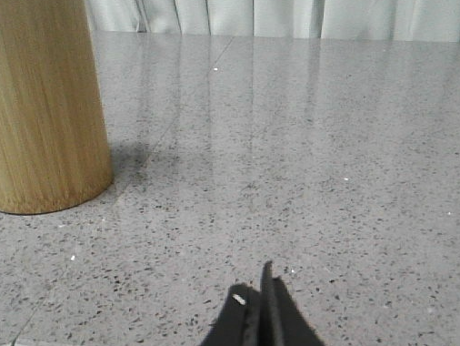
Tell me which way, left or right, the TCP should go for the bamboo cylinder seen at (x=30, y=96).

left

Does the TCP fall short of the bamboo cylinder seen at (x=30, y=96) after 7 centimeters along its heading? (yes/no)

Yes

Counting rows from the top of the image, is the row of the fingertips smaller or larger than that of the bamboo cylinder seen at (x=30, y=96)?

Larger

